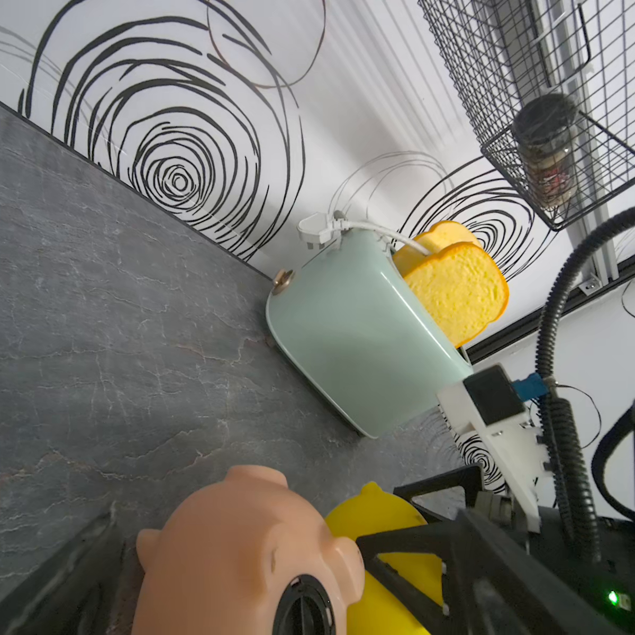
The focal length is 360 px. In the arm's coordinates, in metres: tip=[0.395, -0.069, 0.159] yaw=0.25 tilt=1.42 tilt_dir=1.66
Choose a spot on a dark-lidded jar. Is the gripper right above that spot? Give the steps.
Dark-lidded jar: pixel (544, 148)
Spot straight below the gripper: (43, 631)
Gap right in the picture ≈ 0.134 m
Gap up in the picture ≈ 0.263 m
Picture right, in the arm's axes = (cos(yaw), sin(yaw)) = (cos(0.25), sin(0.25)) = (0.969, 0.247)
Picture up, in the arm's axes = (-sin(yaw), cos(yaw)) = (-0.247, 0.969)
Move = gap right * picture right + gap up * picture up = 0.134 * (0.969, 0.247) + 0.263 * (-0.247, 0.969) = (0.065, 0.288) m
New position = tip + move = (0.395, -0.069) + (0.065, 0.288) = (0.460, 0.219) m
Distance to move = sqrt(0.065^2 + 0.288^2) = 0.295 m
Lined up (within 0.02 m)? 0.295 >= 0.02, so no
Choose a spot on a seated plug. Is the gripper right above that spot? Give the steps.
Seated plug: pixel (314, 231)
Spot straight below the gripper: (43, 631)
Gap right in the picture ≈ 0.072 m
Gap up in the picture ≈ 0.304 m
Picture right, in the arm's axes = (cos(yaw), sin(yaw)) = (cos(0.25), sin(0.25)) = (0.969, 0.247)
Picture up, in the arm's axes = (-sin(yaw), cos(yaw)) = (-0.247, 0.969)
Move = gap right * picture right + gap up * picture up = 0.072 * (0.969, 0.247) + 0.304 * (-0.247, 0.969) = (-0.005, 0.312) m
New position = tip + move = (0.395, -0.069) + (-0.005, 0.312) = (0.390, 0.243) m
Distance to move = sqrt((-0.005)^2 + 0.312^2) = 0.312 m
Lined up (within 0.02 m)? 0.312 >= 0.02, so no
